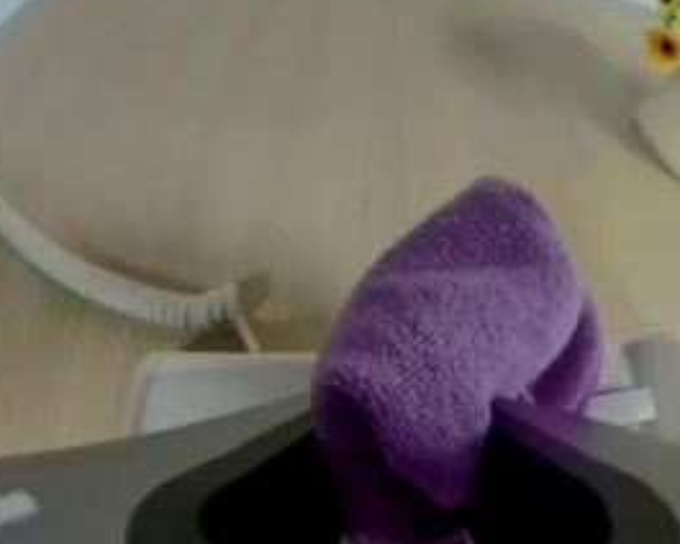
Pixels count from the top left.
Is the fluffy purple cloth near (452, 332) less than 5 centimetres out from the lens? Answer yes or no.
No
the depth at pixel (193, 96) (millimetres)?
247 millimetres or so.
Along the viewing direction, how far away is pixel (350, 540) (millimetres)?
About 101 millimetres from the camera.
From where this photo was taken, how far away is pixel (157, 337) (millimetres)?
Maybe 175 millimetres.
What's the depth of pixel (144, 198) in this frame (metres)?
0.208 metres or so.
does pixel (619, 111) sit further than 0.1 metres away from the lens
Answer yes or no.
Yes
